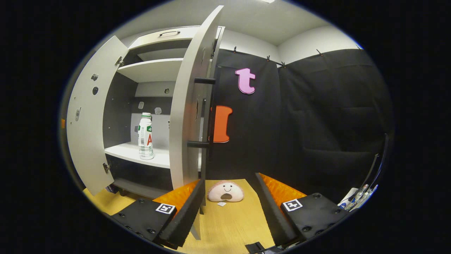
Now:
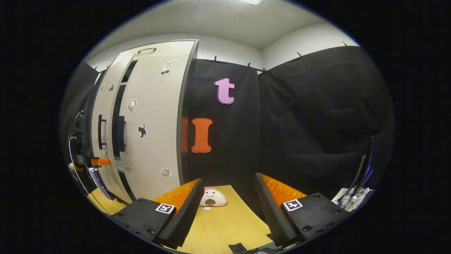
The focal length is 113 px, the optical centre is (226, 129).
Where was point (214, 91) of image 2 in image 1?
[235, 80]
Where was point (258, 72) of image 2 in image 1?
[278, 66]
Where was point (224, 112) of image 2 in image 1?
[245, 102]
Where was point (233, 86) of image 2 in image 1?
[254, 76]
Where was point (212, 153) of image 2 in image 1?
[230, 144]
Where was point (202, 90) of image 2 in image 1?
[223, 78]
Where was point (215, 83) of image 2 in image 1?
[236, 72]
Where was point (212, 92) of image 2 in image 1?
[233, 81]
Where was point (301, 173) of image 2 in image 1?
[317, 169]
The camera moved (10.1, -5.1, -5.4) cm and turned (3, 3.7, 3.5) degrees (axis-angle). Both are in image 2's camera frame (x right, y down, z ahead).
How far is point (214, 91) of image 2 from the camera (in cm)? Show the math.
Match in image 1: (235, 80)
Lens distortion: too large to triangulate
Depth ≈ 101.7 cm
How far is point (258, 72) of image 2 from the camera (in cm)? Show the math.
Match in image 1: (278, 66)
Lens distortion: too large to triangulate
Depth ≈ 123.5 cm
